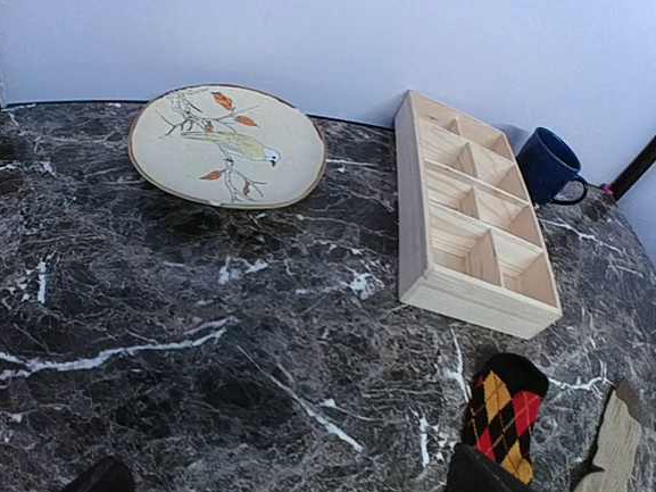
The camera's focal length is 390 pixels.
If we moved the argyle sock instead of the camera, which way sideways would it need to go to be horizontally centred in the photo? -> left
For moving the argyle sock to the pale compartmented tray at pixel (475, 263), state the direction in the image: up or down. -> up
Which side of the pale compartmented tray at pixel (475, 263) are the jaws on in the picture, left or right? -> left
